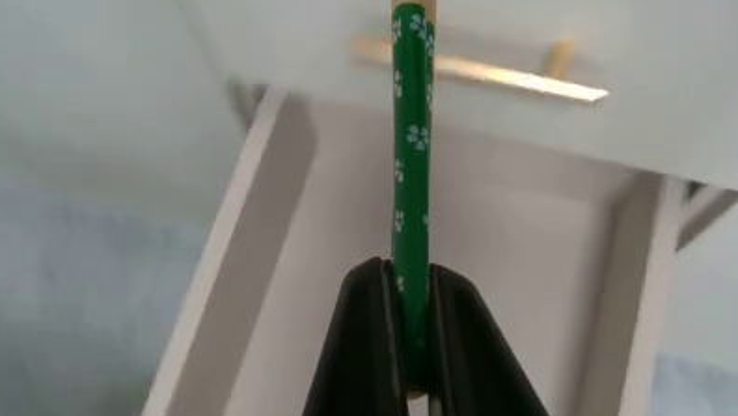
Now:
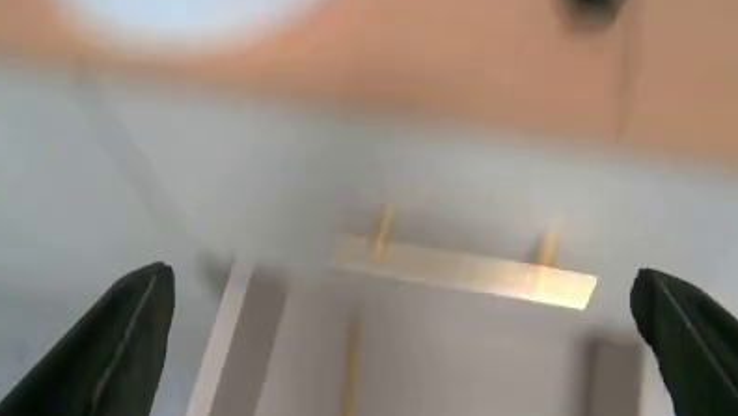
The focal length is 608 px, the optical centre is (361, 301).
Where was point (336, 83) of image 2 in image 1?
out of view
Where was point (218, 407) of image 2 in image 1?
[245, 240]
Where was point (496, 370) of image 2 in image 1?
[515, 234]
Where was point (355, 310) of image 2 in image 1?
[381, 171]
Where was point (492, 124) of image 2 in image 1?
out of view
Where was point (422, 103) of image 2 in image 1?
out of view
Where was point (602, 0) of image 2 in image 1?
out of view
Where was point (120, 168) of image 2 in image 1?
out of view
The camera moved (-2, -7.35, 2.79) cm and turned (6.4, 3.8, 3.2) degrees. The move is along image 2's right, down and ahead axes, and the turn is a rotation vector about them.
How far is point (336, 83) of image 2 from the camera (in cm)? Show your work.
In image 1: out of view, so can't triangulate
Depth ≈ 22.7 cm
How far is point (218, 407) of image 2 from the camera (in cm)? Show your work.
In image 1: (245, 240)
Lens distortion: small
With the camera's turn undone = (245, 240) rotated by (-6.4, -3.8, -3.2) degrees = (202, 315)
Shift in y = 315 - 407 = -92 px
Pixels from centre = 315 - 301 = 14 px
Depth = (focal length * move down - pixels from centre * move ahead) / shift = (608 * (-7.35) - 14 * 2.79) / (-92) = (-4468.8 - 39.06) / (-92) = -4507.86 / (-92) = 49.0 cm
